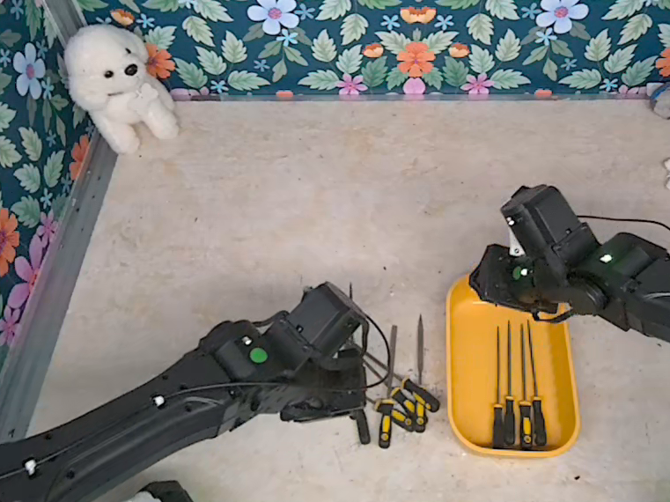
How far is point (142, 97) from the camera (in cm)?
110.0
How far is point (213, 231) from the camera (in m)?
1.051
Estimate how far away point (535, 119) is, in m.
1.214
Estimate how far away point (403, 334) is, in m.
0.932
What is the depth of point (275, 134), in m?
1.178
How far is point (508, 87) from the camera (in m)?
1.253
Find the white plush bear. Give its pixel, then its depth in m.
(123, 101), 1.088 m
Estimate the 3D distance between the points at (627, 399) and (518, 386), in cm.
14.9
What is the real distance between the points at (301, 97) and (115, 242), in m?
0.438
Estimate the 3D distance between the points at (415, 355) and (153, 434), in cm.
48.0
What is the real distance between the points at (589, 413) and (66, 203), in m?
0.918
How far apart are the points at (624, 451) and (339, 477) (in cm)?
37.0
